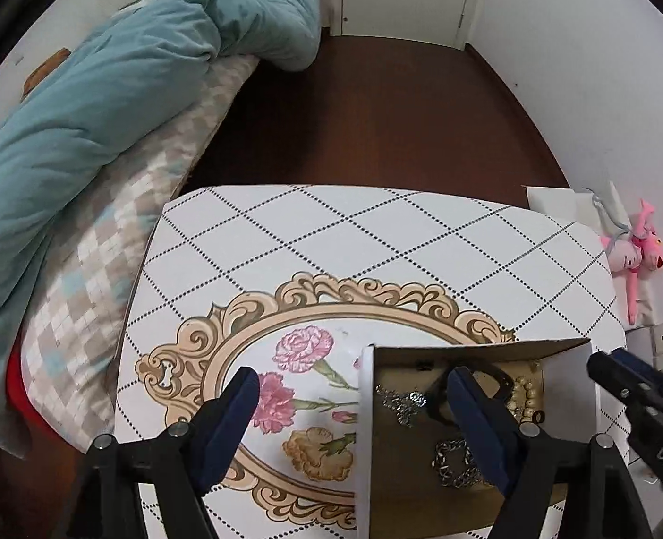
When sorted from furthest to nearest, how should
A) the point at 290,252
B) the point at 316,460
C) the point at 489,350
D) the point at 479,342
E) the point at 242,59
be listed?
1. the point at 242,59
2. the point at 290,252
3. the point at 479,342
4. the point at 316,460
5. the point at 489,350

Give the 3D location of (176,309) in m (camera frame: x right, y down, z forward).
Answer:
(-0.146, 0.035, 0.243)

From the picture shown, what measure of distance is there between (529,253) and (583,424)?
0.19m

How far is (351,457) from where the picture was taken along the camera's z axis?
0.19 m

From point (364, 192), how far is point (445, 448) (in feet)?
0.82

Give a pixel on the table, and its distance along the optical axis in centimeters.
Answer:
(349, 254), 26.2 centimeters

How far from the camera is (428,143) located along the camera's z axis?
3.214 feet

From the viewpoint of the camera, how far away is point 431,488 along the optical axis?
170 mm

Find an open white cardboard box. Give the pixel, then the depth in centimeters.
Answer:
(365, 443), 13.3 centimeters

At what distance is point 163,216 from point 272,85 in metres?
1.23

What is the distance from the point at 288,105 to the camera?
1096mm

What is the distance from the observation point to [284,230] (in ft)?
0.90

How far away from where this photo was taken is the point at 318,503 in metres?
0.17

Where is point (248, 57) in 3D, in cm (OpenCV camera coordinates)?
(-20.9, -51.4, 54.1)

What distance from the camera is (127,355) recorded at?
22.3cm

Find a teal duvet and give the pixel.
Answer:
(89,112)

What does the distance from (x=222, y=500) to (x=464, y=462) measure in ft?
0.66

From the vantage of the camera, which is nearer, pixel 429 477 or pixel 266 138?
pixel 429 477

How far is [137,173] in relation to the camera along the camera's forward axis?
12.01 inches

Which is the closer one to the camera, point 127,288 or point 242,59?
point 127,288
